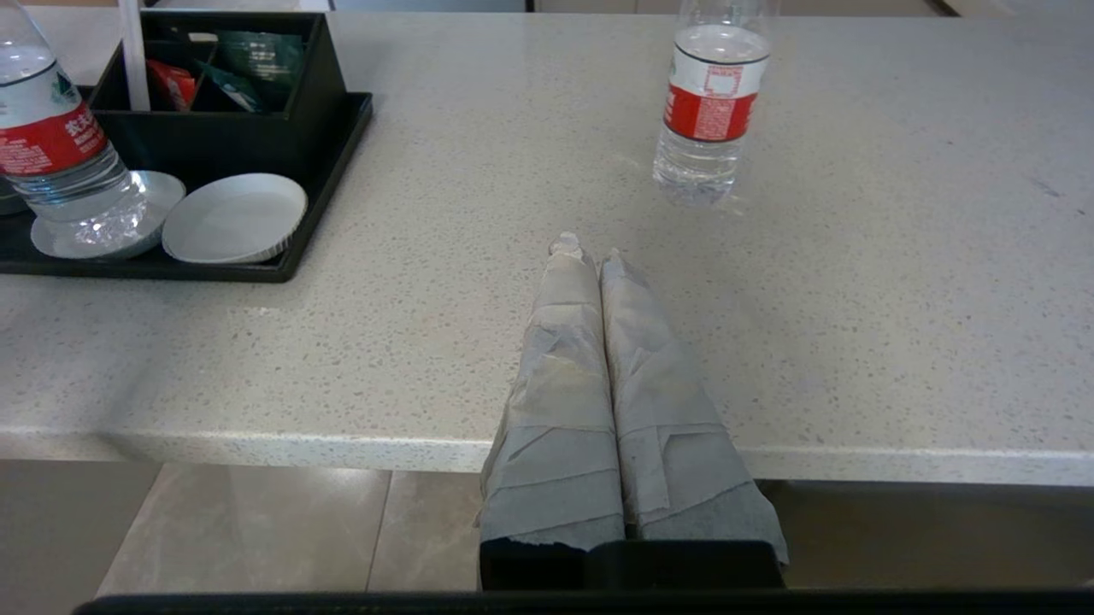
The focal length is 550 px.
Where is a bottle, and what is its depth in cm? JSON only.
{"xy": [723, 43], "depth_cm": 36.4}
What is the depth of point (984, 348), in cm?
35.4
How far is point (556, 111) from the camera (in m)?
0.534
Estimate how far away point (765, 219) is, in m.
0.434
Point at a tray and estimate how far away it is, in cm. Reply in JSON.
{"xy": [154, 266], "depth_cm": 39.0}
